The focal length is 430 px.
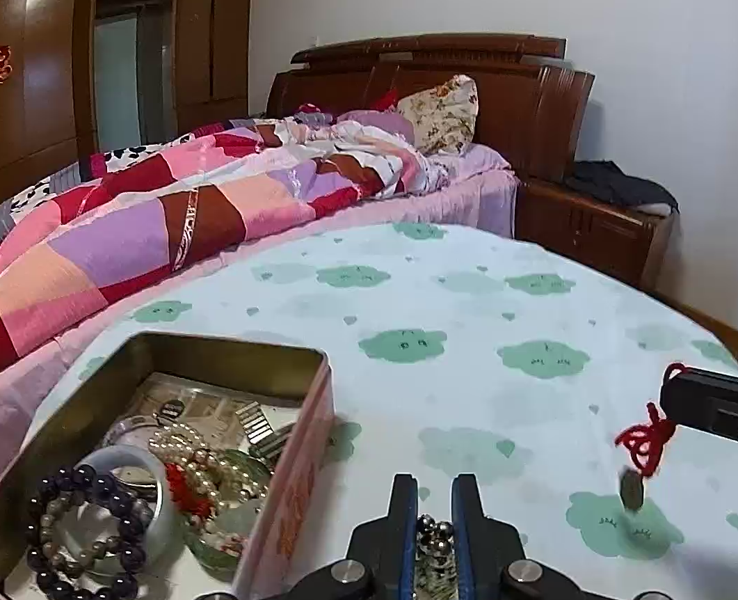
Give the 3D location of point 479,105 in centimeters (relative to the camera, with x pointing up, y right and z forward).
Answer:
(83.5, 42.8, 163.2)

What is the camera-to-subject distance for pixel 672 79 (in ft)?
3.92

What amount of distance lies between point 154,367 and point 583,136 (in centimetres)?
182.0

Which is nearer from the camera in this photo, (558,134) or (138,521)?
(138,521)

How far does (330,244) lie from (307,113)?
195.8 centimetres

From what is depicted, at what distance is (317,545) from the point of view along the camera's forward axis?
17.9 centimetres

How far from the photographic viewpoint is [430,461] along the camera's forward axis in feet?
0.74

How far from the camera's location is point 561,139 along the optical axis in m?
1.44

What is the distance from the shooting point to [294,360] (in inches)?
10.05

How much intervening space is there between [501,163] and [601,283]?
1.33 m

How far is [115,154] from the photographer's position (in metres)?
1.76

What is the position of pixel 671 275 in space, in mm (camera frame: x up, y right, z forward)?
(157, 1239, 1463)

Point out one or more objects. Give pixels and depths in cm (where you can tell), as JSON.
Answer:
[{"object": "dark bead bracelet", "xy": [85, 545]}, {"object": "wooden nightstand", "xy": [600, 225], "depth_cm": 129.8}, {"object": "patchwork quilt", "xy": [148, 232], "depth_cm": 79.2}, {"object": "metallic bead chain", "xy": [437, 566]}, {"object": "red cord", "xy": [645, 440]}, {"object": "pink tin box", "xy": [294, 496], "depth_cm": 17.8}]

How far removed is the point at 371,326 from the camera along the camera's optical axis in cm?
34.9

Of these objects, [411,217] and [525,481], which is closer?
[525,481]

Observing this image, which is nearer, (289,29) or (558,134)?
(558,134)

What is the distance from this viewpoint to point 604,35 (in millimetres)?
1322

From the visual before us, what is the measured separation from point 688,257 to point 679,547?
169.9 centimetres
